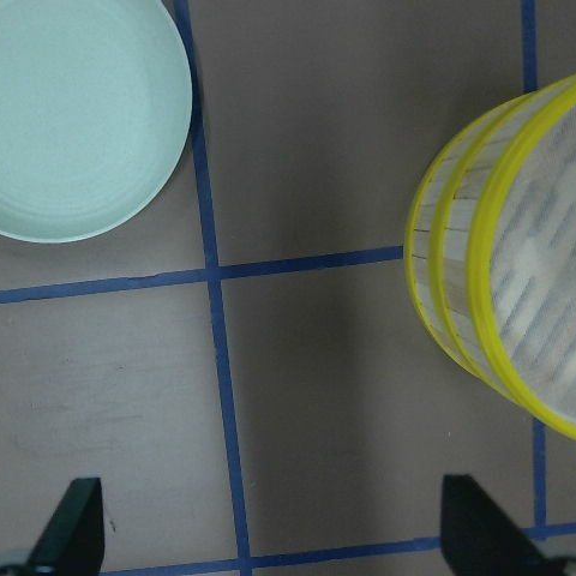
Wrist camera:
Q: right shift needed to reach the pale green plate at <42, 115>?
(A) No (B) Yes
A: (A)
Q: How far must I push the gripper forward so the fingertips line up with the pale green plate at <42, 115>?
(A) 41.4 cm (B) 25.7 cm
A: (B)
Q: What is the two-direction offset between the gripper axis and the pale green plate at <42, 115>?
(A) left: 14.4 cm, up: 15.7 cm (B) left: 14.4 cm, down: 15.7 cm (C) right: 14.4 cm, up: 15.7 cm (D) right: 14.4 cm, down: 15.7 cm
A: (A)
